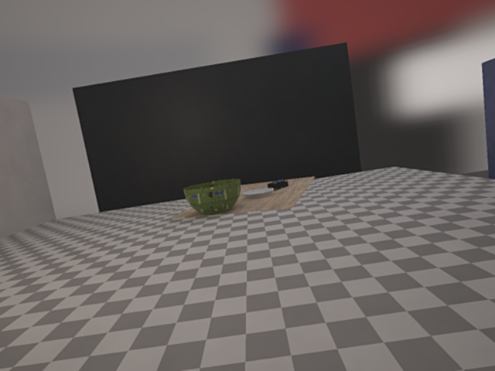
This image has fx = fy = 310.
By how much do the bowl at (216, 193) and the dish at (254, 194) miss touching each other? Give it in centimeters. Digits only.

5.9

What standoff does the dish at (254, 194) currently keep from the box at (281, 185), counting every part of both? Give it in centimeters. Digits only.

3.1

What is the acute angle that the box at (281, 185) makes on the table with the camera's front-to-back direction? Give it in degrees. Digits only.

41

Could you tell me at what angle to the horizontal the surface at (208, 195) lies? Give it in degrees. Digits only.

82

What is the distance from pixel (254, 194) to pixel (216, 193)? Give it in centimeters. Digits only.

16.4

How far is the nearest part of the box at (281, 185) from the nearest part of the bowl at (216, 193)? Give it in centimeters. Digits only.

16.8

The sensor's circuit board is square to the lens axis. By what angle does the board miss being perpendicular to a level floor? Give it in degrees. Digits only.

7

